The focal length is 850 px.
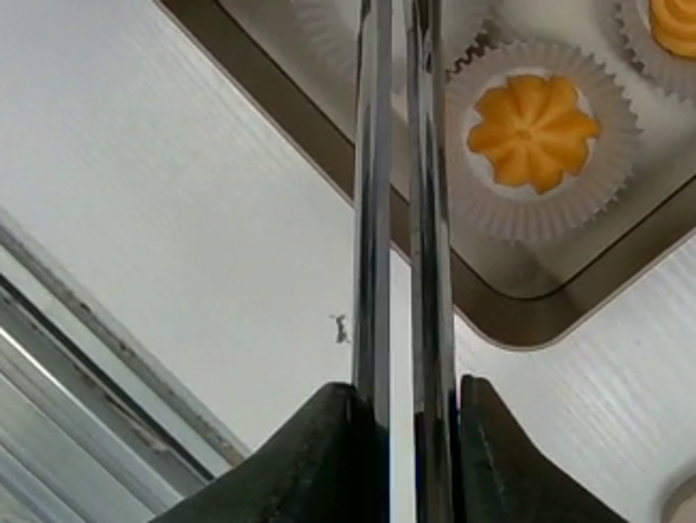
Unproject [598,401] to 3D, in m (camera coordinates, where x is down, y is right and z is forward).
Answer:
(0.056, 0.100, 0.330)

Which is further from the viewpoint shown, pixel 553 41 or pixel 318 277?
pixel 318 277

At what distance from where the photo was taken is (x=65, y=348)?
38.4cm

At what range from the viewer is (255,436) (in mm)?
372

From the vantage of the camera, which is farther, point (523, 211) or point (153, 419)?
point (153, 419)

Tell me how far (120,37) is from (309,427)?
25.2 cm

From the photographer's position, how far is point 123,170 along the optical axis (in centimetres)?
34.8

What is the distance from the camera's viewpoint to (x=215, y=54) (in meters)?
0.270

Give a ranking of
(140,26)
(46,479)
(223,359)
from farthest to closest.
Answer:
(46,479)
(223,359)
(140,26)

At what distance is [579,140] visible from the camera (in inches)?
10.89

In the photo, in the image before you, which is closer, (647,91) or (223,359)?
(647,91)

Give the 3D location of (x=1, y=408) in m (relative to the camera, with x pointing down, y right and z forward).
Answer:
(0.066, -0.155, 0.395)

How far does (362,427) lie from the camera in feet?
0.426

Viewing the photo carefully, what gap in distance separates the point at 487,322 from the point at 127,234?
6.21 inches

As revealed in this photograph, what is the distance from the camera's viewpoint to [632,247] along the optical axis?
0.295m

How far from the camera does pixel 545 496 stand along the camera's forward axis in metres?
0.089

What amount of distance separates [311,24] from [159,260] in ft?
0.403

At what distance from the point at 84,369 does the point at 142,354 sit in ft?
0.104

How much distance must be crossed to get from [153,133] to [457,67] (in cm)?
12.7

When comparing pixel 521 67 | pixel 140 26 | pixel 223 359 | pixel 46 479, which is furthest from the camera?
pixel 46 479

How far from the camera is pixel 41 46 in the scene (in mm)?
340

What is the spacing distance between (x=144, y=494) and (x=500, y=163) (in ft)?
0.741

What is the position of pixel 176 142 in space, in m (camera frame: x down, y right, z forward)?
(-0.046, -0.066, 0.339)
